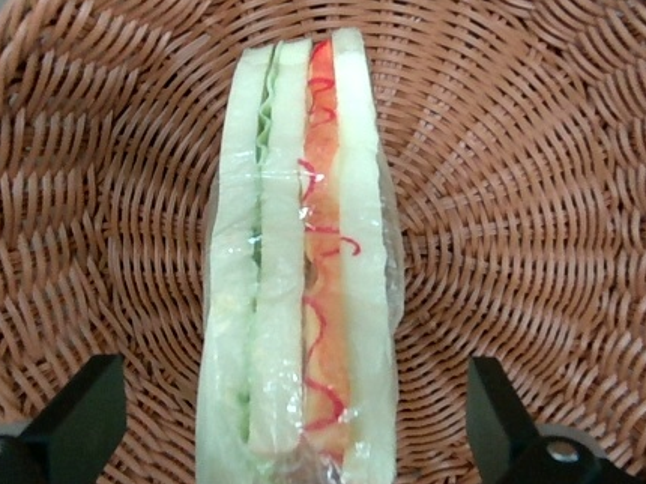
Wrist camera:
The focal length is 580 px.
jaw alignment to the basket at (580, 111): Right 107 mm / up 67 mm
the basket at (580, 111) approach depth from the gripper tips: 81 mm
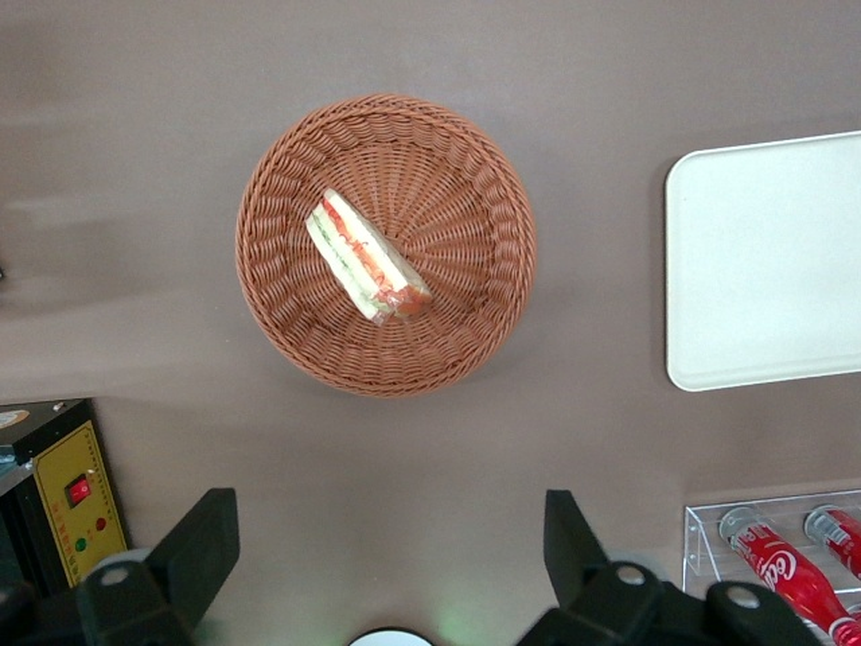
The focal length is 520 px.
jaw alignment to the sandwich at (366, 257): Left 46 mm / up 65 mm
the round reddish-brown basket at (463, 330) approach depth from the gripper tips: 399 mm
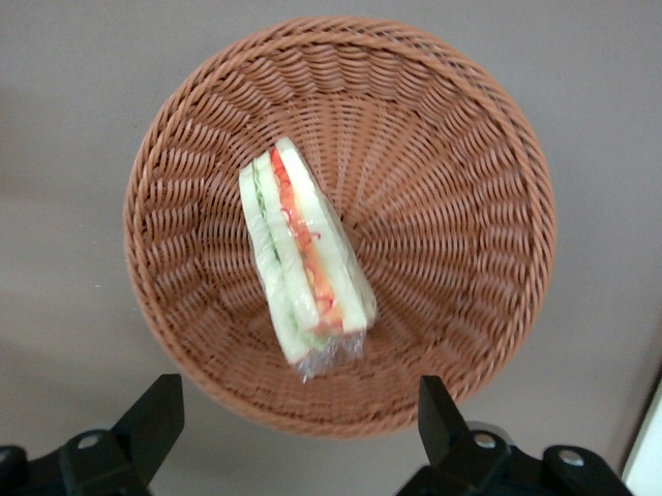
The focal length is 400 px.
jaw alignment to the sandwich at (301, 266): Left 6 mm / up 35 mm
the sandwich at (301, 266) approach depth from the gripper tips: 68 mm
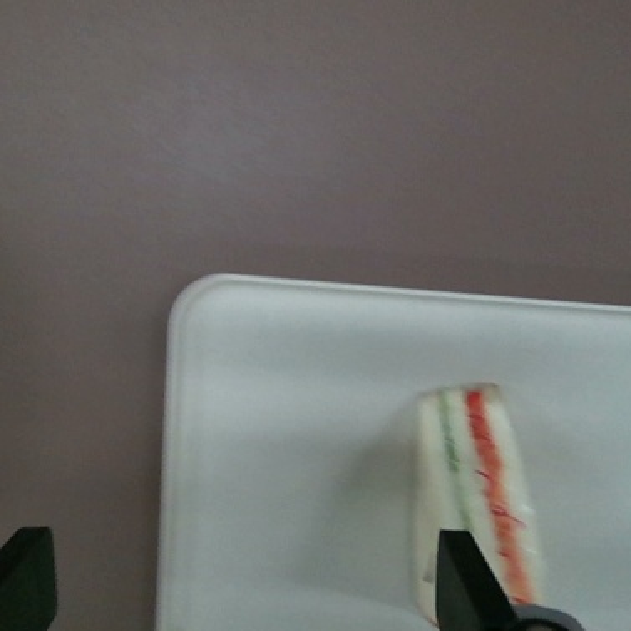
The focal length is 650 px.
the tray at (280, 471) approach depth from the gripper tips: 233 mm
